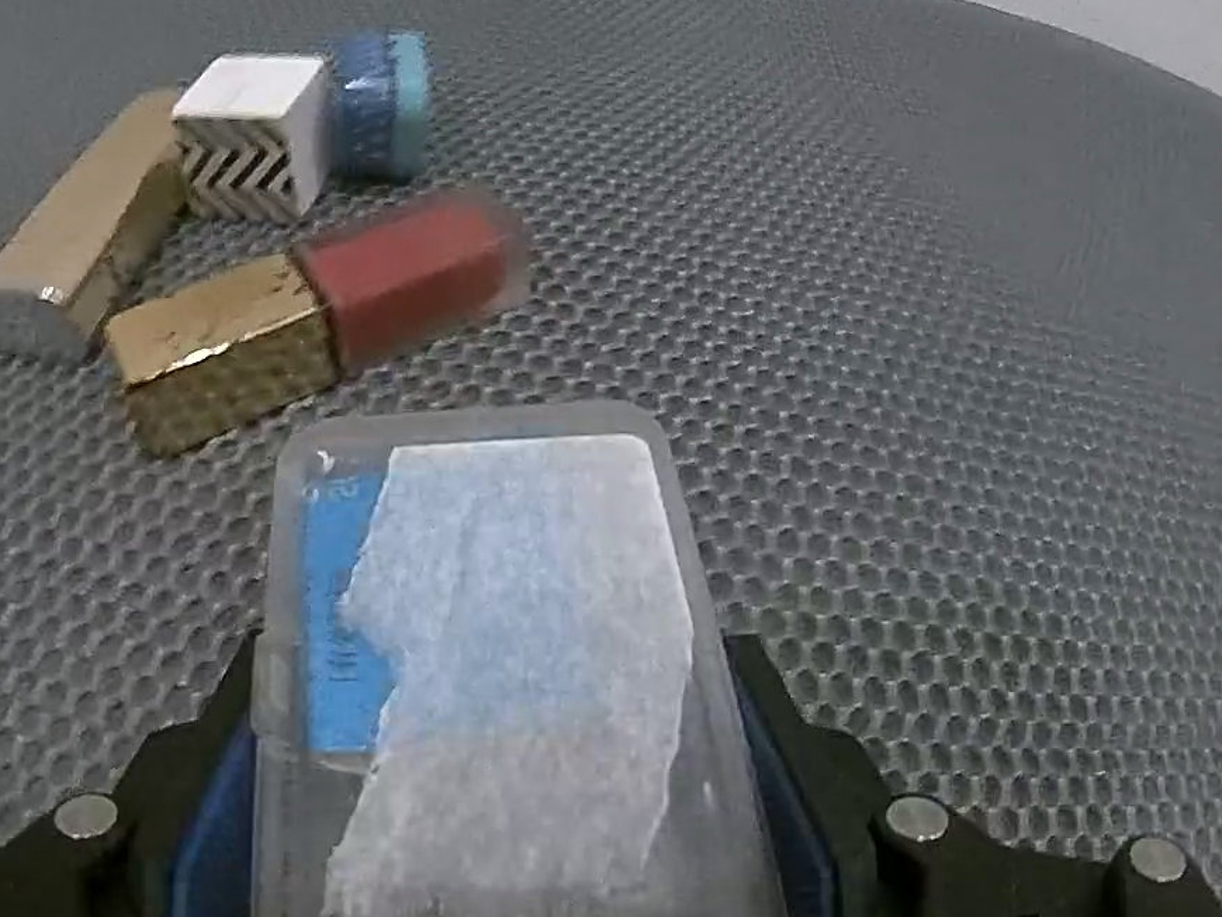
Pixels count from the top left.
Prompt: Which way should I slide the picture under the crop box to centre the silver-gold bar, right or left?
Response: Right

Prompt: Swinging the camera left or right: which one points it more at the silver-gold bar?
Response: Left

